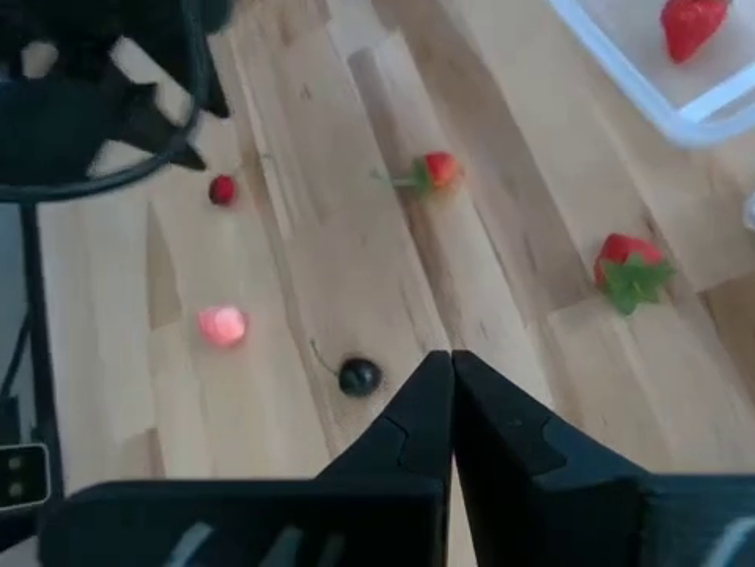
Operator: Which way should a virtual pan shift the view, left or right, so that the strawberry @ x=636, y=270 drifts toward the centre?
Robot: Right.
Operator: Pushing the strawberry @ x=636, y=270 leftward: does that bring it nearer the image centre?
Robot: Yes.
